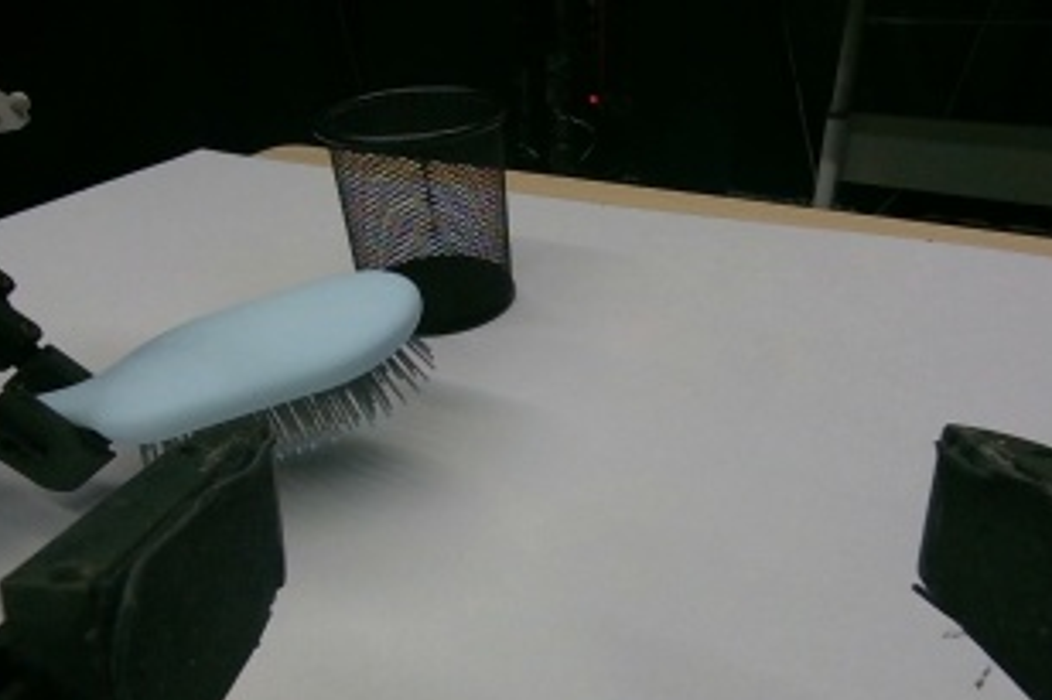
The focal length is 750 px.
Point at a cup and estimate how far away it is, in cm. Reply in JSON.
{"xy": [411, 138], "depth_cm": 30.7}
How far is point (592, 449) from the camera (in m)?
0.289
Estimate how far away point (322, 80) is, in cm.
154.7
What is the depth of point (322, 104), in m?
1.568
